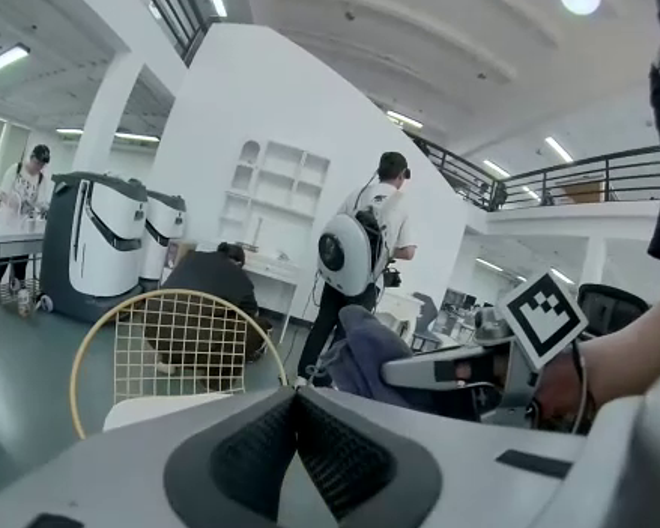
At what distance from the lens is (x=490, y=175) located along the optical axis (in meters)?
4.492

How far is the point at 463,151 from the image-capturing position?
19.750 ft

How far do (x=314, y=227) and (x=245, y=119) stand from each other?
1.455m

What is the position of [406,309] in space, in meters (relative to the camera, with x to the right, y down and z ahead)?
(0.809, 0.465, 2.350)

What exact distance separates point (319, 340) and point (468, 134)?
23.999 feet

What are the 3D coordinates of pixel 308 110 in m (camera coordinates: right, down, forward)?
(-0.189, -1.726, 2.296)

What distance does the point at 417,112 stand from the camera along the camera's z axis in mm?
6036

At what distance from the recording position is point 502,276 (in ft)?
22.176

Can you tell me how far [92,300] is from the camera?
1.041 m

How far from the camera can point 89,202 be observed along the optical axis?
977 mm

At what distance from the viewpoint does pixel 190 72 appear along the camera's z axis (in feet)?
6.709

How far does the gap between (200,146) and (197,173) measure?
326mm

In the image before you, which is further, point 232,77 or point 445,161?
point 445,161

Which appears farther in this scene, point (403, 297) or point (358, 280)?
point (403, 297)

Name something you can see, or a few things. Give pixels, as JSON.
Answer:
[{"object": "chair", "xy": [166, 364]}]

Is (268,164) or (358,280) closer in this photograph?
(358,280)

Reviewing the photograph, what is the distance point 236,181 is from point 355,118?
1527 mm

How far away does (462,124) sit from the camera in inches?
221.40
